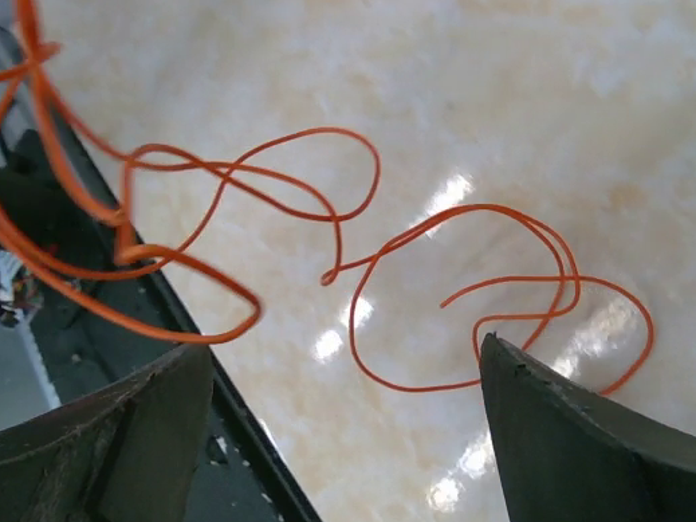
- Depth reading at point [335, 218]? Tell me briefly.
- 0.289 m, roughly.
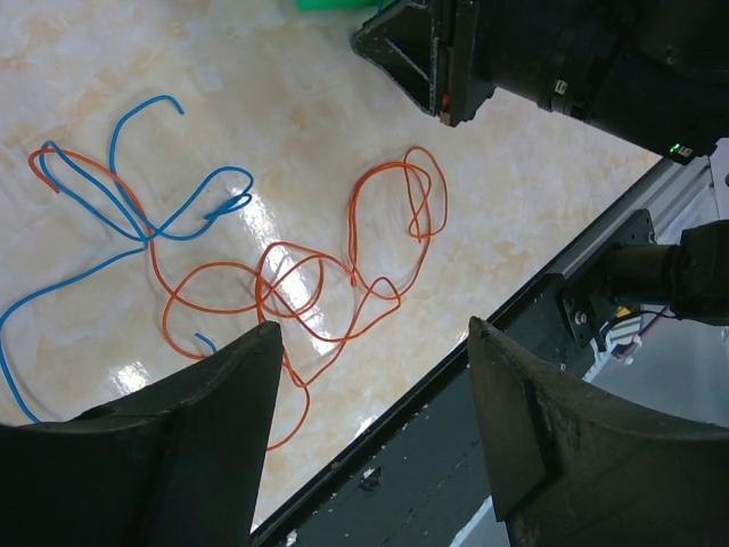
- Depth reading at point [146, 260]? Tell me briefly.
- 0.231 m, roughly.
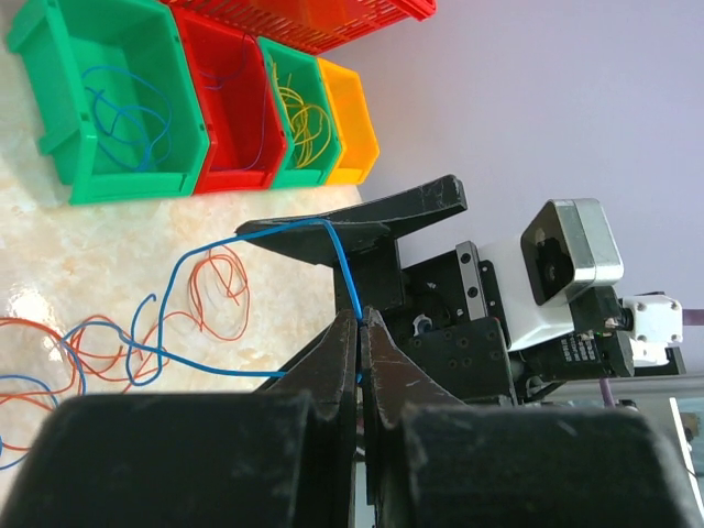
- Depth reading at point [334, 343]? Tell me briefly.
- 0.108 m, roughly.
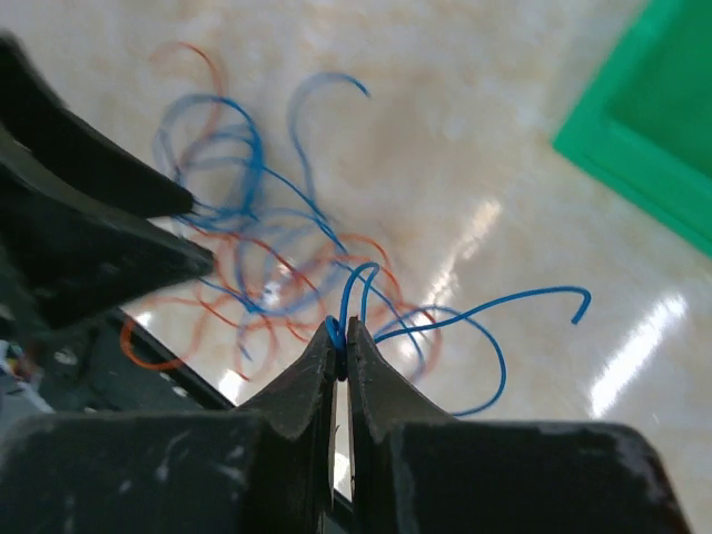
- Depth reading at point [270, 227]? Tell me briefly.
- 0.299 m, roughly.
